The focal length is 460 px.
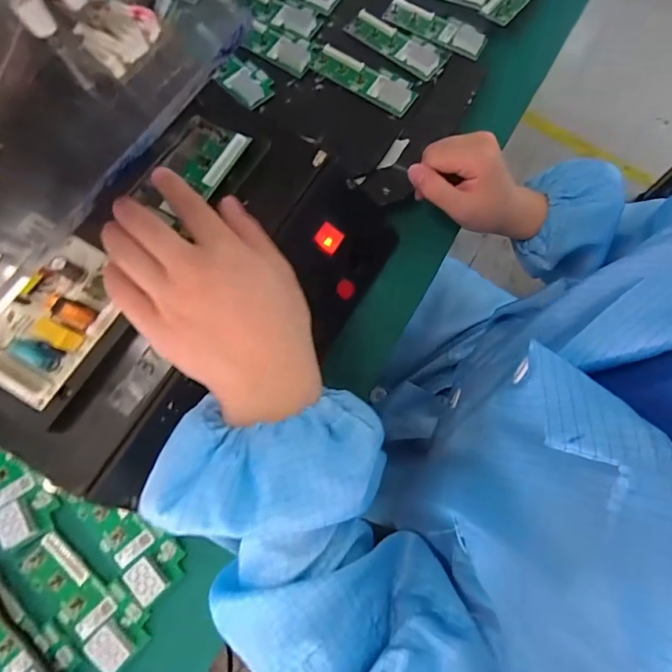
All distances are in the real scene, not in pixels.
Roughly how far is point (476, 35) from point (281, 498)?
43.1cm

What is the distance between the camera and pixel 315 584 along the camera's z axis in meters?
0.251

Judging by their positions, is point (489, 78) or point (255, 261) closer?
point (255, 261)

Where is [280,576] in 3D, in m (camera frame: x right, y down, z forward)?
(-0.025, 0.120, 0.255)

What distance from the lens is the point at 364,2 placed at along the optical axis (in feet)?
1.389

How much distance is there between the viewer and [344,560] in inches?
10.35

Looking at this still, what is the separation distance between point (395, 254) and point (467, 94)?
0.552ft

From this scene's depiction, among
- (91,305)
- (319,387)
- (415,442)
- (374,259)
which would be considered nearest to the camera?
(319,387)

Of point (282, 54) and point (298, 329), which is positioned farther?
point (282, 54)

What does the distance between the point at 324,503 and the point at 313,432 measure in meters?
0.034

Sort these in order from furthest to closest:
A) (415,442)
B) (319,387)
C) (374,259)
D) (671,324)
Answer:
(415,442) > (374,259) > (319,387) > (671,324)

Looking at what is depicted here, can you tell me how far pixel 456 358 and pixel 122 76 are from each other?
427 millimetres

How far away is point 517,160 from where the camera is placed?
47.40 inches

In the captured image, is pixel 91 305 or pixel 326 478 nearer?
pixel 326 478

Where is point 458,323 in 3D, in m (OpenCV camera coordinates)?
(0.155, -0.017, 0.554)

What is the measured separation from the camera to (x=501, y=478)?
252mm

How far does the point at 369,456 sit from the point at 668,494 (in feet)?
0.458

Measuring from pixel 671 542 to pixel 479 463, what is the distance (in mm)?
144

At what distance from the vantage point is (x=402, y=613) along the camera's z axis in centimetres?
27.9

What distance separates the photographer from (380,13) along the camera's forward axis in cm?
42.0

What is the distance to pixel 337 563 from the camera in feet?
0.852

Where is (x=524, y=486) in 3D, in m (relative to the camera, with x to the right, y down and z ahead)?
(0.096, 0.075, 0.228)

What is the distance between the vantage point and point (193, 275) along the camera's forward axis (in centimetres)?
26.0
